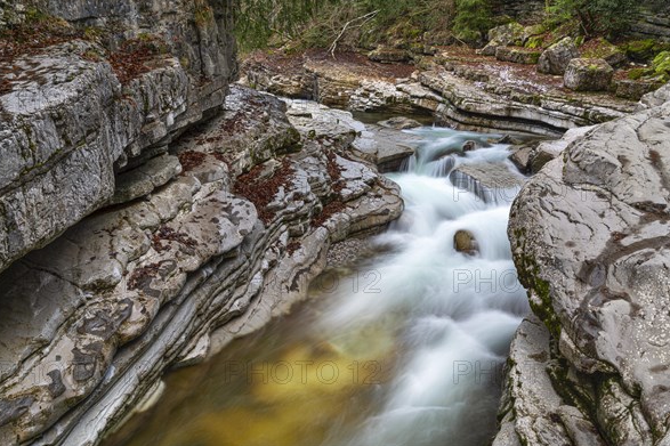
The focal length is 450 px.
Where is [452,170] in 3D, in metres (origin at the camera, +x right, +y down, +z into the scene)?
(2.95, -1.32, 11.39)

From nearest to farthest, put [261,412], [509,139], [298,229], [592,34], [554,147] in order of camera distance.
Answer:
[261,412], [298,229], [554,147], [509,139], [592,34]

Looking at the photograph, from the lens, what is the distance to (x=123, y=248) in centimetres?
578

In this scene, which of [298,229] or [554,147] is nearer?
[298,229]

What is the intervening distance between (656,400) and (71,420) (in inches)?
218

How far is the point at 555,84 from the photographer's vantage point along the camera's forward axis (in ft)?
49.9

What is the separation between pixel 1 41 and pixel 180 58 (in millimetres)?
2971

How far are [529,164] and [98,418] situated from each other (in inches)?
403

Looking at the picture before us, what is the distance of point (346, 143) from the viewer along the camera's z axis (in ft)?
37.4

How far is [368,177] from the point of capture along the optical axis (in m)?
9.95

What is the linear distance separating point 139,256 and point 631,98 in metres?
14.2

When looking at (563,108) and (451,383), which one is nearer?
(451,383)

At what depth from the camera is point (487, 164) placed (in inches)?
458

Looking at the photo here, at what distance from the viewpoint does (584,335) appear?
4503 mm

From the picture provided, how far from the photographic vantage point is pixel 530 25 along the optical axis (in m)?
20.5

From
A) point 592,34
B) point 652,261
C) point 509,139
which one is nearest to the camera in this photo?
point 652,261

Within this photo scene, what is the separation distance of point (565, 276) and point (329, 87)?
629 inches

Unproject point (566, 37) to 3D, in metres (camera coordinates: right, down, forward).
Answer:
(8.81, -7.07, 17.24)

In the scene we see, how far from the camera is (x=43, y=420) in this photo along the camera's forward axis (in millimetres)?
4385

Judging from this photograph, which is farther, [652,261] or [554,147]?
[554,147]

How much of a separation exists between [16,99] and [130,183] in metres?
2.32

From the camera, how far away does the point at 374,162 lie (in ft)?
37.6

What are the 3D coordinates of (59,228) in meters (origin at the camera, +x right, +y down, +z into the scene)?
(-2.72, 0.06, 4.51)
